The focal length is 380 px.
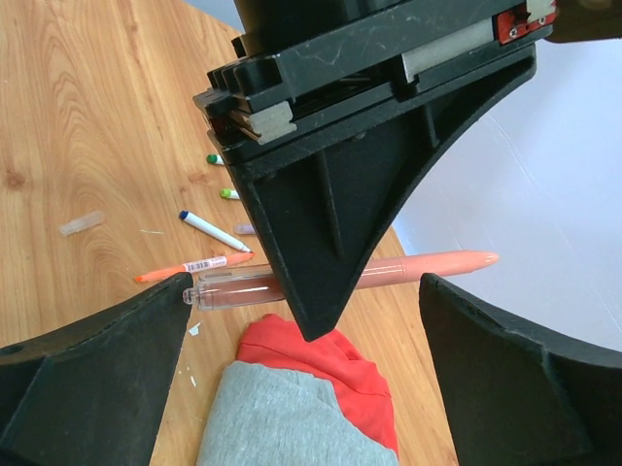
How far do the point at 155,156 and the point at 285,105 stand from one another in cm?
33.2

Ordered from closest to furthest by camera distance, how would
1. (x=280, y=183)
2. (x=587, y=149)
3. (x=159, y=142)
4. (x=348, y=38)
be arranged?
(x=348, y=38) < (x=280, y=183) < (x=159, y=142) < (x=587, y=149)

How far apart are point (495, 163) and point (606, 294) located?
256 millimetres

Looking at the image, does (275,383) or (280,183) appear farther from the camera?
(275,383)

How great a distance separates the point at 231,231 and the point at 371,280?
0.903 feet

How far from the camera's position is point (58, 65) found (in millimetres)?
344

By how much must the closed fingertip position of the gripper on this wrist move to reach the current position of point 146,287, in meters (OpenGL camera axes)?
(-0.125, -0.027, -0.156)

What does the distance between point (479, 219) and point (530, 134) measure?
0.158 metres

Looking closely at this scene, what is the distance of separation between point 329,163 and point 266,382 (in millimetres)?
240

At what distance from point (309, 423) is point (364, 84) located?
0.959ft

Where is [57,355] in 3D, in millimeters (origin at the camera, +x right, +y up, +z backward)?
(-47, -24, -71)

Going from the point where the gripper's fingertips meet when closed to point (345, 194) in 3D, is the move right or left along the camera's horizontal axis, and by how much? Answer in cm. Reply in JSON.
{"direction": "right", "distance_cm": 1.8}

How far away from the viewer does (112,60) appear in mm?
396

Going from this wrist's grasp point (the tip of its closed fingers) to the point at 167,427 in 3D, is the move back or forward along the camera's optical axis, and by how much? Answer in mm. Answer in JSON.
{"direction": "forward", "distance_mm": 117}

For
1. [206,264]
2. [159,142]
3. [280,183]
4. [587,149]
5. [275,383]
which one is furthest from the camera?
[587,149]

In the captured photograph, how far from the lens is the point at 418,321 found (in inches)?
24.39

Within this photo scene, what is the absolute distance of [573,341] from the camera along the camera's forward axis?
8.4cm

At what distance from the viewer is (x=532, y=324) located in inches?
3.70

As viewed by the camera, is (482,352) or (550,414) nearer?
(550,414)

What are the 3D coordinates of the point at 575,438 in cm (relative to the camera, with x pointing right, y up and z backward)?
(4.6, -3.6, -6.5)

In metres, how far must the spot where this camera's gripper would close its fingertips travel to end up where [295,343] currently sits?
0.222

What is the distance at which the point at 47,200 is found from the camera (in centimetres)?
27.9

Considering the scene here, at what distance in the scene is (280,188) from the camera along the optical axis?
11.2cm

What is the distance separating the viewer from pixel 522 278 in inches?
24.09

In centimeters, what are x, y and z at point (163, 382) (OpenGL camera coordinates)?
(-4.6, -4.8, -12.0)

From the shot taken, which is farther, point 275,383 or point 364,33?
point 275,383

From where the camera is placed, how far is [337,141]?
100 millimetres
